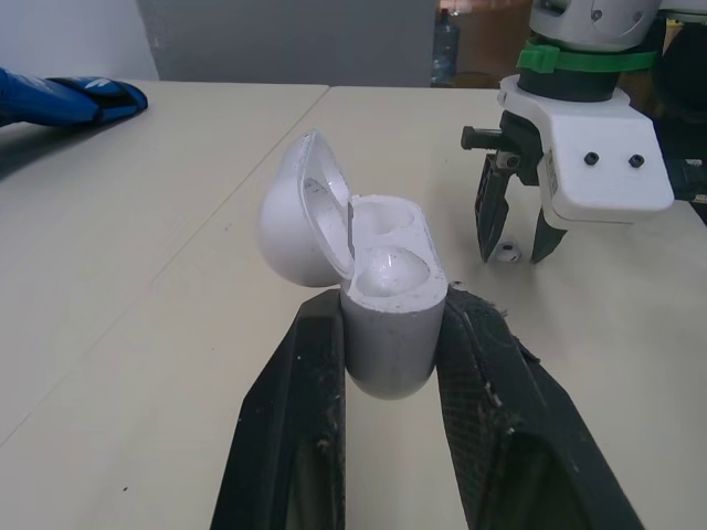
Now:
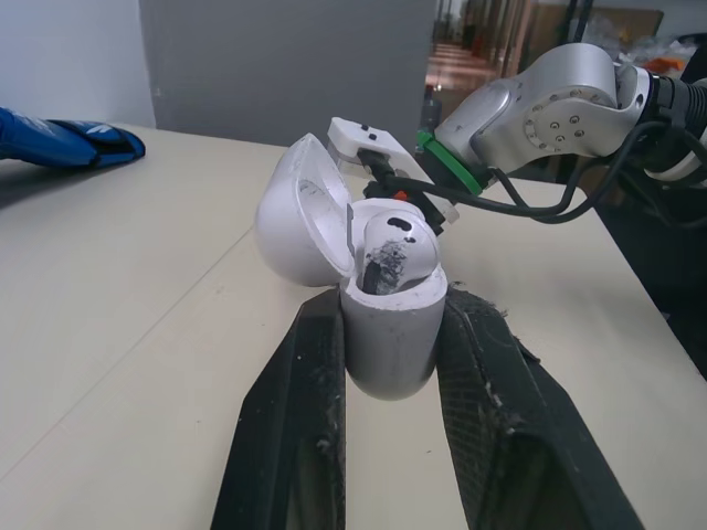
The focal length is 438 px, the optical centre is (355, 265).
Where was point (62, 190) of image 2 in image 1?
[68, 149]
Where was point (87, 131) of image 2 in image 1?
[86, 86]
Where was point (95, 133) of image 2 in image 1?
[94, 87]
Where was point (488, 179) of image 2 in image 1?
moved
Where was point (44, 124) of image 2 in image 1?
[41, 81]
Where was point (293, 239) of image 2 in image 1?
moved
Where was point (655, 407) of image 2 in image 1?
out of view
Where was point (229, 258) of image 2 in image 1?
[239, 205]
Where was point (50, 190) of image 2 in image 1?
[56, 150]
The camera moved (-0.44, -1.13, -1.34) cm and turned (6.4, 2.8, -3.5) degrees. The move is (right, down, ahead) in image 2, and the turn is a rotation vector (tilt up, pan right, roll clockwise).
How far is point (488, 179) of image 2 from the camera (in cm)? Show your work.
In image 1: it moved, so can't triangulate
Depth by eye ≈ 31.5 cm
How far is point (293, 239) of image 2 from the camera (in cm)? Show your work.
In image 1: it moved, so can't triangulate
Depth by eye ≈ 8.8 cm
